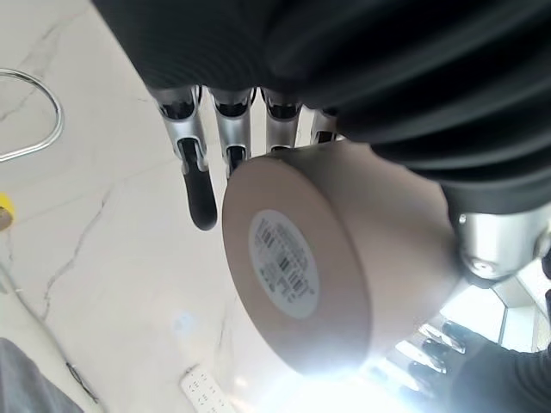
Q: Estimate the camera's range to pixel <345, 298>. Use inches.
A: About 3.1 inches from the camera.
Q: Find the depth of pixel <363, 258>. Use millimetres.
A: I'd estimate 75 millimetres.
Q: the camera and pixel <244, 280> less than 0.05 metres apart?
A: No.
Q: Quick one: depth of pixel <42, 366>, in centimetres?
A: Estimated at 44.0 centimetres.
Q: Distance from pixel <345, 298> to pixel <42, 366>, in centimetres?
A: About 59.3 centimetres, straight-line.
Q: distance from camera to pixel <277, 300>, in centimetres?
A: Looks like 10.8 centimetres.
